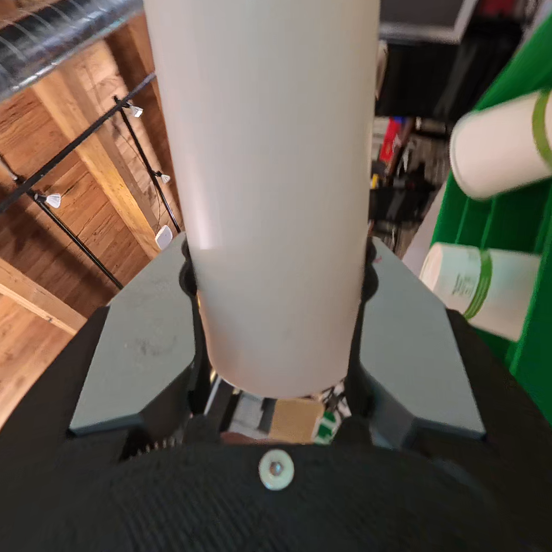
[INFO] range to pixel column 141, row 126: 325.9 cm
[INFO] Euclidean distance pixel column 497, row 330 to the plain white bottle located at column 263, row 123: 28.4 cm
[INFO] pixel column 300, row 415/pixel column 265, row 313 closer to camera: pixel column 265, row 313
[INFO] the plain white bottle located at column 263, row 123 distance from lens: 7.4 cm
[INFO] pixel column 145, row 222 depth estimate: 326.7 cm
